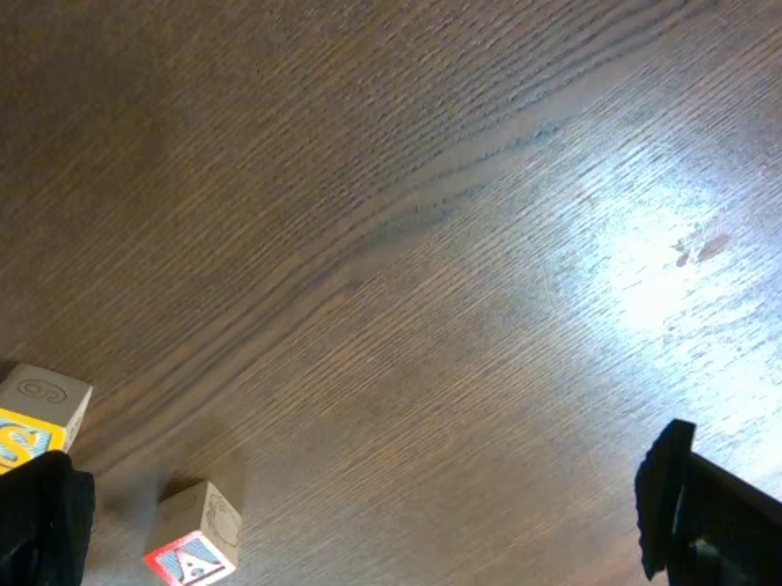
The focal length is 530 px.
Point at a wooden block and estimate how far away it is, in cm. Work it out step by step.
Location: (191, 547)
Edge pixels: (154, 530), (237, 538)
Span in the image = sqrt((237 - 154)^2 + (538 - 530)^2) = 83 px
True span ≈ 3.6 cm
Depth = focal length * true span / span in the image = 530 * 3.6 / 83 = 23.0 cm
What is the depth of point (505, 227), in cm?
21.4
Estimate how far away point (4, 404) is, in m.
0.192
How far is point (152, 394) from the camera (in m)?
0.227
